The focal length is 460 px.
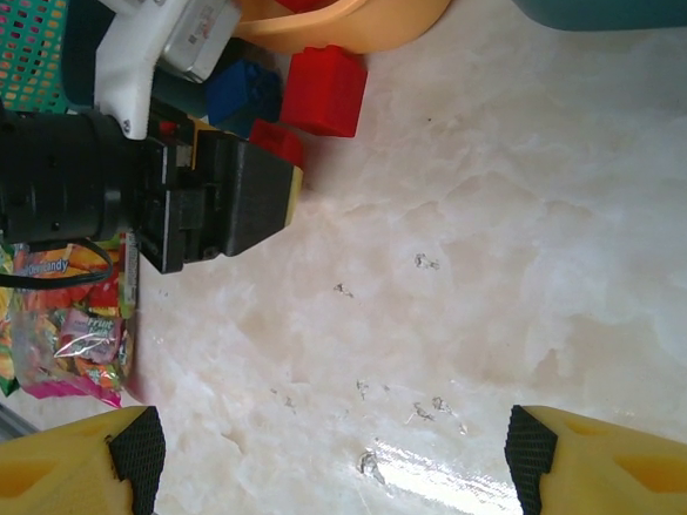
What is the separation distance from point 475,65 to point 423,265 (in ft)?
0.34

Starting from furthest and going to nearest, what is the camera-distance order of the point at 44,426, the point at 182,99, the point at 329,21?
1. the point at 44,426
2. the point at 182,99
3. the point at 329,21

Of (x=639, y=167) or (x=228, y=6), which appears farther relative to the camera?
(x=228, y=6)

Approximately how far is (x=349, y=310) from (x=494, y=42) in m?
0.16

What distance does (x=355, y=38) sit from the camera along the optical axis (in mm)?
235

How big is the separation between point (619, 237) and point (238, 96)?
0.22m

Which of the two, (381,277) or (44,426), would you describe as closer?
(381,277)

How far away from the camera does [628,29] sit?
18.8 cm

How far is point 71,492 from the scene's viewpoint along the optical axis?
62 mm

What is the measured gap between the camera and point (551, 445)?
0.08m

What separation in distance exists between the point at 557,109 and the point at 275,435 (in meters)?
0.24

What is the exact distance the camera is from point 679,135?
0.18 meters

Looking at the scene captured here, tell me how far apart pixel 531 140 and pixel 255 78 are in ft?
0.56

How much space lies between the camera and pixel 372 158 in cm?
26.0

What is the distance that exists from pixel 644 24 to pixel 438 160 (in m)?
0.10

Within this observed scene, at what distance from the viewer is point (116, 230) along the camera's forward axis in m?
0.21

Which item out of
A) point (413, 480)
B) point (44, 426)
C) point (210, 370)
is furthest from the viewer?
point (44, 426)

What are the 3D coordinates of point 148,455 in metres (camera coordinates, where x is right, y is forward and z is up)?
(-0.037, 0.086, -0.038)

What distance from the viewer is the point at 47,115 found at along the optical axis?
0.19 metres

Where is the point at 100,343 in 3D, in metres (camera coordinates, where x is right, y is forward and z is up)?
(-0.201, 0.375, -0.071)

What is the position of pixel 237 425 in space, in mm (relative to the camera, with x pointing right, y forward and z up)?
(-72, 314, -115)

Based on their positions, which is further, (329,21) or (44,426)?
(44,426)

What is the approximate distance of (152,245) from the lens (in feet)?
0.70
